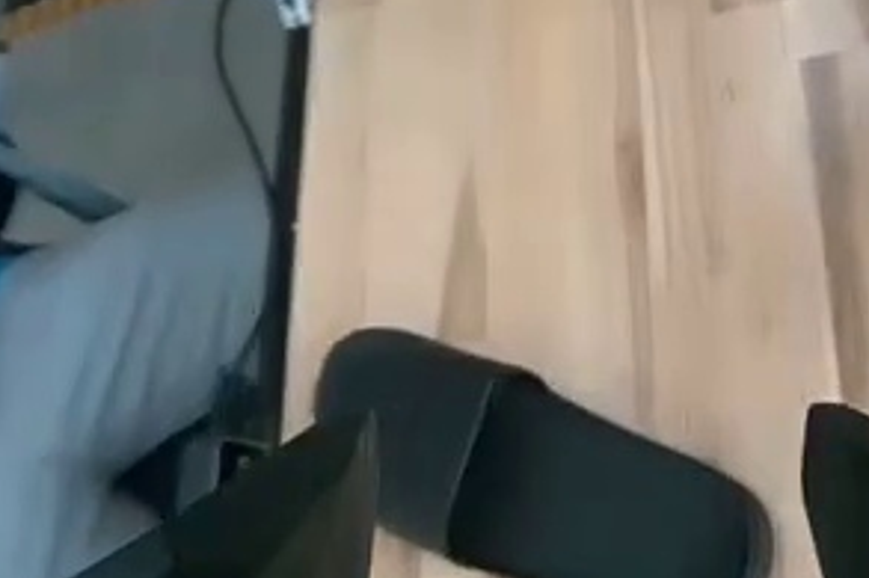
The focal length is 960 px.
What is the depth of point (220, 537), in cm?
7.2
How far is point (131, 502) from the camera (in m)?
0.960
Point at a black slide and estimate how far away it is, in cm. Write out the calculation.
Position in the image: (529, 487)
Edges: (502, 574), (574, 405)
Apparent size = sqrt((574 - 502)^2 + (574 - 405)^2) = 184 px
Physical size ≈ 8.7 cm
Depth = focal length * physical size / apparent size = 960 * 8.7 / 184 = 45.4 cm
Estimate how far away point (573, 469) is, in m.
0.457
